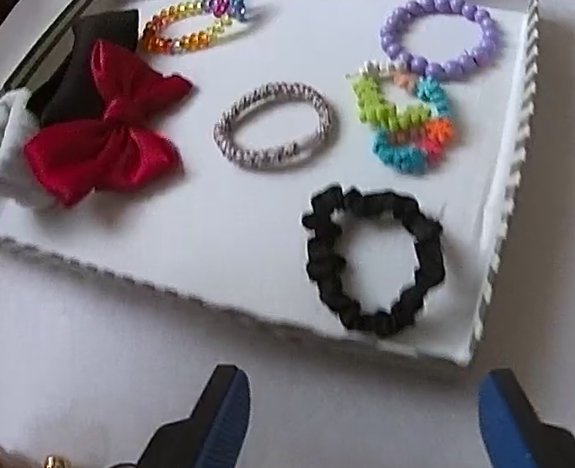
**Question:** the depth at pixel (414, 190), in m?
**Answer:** 0.226

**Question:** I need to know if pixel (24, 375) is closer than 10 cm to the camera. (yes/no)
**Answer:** No.

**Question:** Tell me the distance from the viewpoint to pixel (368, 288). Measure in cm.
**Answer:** 20.8

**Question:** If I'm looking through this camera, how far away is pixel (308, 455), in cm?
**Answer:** 18.4

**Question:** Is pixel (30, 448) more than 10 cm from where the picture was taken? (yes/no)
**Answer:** Yes.

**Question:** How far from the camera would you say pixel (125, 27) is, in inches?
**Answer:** 12.6

